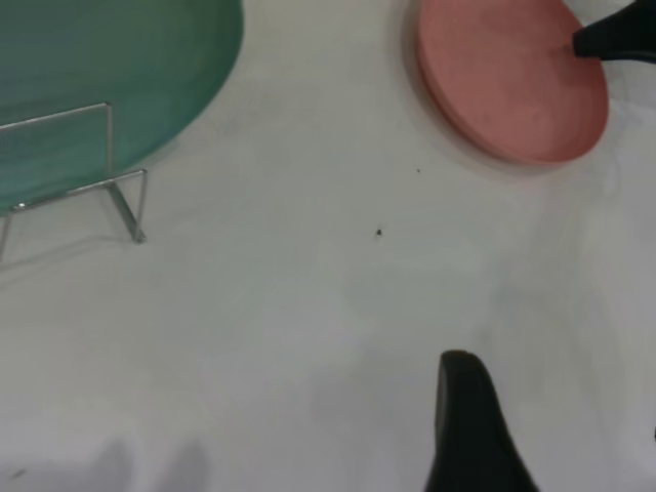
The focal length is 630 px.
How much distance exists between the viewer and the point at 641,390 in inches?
20.38

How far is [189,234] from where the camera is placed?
39.2 cm

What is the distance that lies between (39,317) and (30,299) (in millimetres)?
11

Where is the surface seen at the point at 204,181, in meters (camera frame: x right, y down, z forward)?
(-0.084, -0.046, 0.407)

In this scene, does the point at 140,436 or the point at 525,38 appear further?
the point at 525,38

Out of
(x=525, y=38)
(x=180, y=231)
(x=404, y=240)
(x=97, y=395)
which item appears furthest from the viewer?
(x=525, y=38)

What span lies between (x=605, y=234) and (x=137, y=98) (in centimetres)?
41.1

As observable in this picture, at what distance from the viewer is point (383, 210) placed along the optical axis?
0.46 meters

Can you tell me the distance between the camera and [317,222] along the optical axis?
17.06 inches

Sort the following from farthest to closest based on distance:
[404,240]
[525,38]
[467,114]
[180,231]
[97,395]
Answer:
[525,38]
[467,114]
[404,240]
[180,231]
[97,395]

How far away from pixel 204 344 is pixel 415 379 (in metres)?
0.15

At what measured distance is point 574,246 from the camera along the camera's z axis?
53.4 cm

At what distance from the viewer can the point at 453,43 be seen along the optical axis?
0.54 meters

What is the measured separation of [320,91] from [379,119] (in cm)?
5.1

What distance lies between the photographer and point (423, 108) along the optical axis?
1.667 ft

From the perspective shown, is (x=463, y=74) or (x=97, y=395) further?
(x=463, y=74)

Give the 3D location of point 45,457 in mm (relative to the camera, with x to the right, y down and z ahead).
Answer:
(-148, 104, 323)

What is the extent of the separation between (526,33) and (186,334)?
16.58 inches

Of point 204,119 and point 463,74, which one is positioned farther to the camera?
point 463,74

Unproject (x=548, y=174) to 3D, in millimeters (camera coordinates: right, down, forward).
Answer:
(185, -68, 547)

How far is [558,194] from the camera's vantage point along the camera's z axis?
21.45 inches

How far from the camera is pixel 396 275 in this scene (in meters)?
0.45

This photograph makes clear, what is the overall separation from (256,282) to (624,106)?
0.43 m
